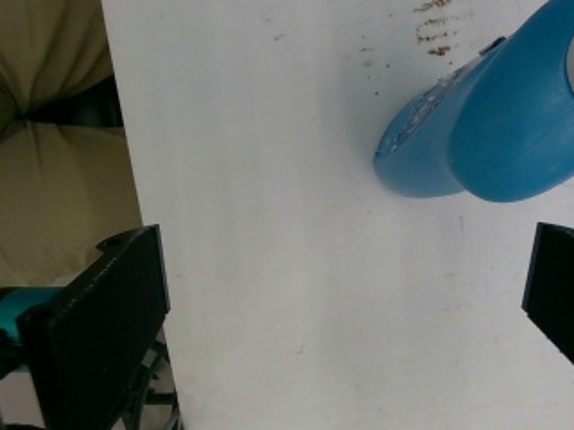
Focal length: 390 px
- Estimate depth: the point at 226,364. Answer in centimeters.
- 30 centimeters
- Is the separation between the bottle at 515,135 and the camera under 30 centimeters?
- Yes
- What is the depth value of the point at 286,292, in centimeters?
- 30 centimeters
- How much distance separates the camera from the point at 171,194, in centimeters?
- 29 centimeters
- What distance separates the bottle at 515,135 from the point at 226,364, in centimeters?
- 26 centimeters
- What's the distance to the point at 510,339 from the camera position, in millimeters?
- 295 millimeters
